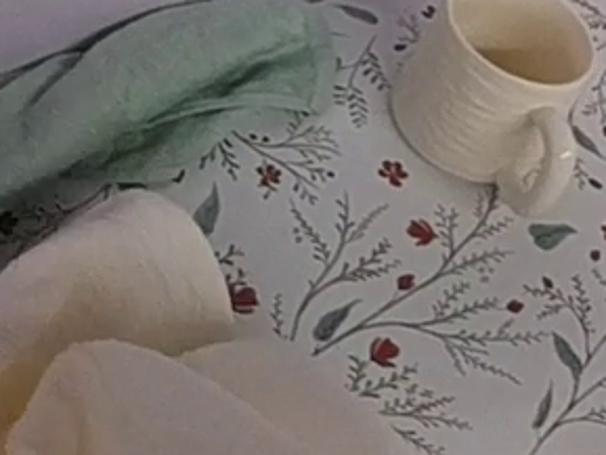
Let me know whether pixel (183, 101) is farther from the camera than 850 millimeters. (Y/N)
N
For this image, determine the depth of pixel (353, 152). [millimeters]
That's 401 millimeters.
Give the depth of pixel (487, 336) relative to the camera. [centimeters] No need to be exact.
36 centimeters or so.
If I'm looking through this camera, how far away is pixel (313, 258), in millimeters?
Pixel (313, 258) sits about 363 millimeters away.
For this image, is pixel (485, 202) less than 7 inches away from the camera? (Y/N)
N
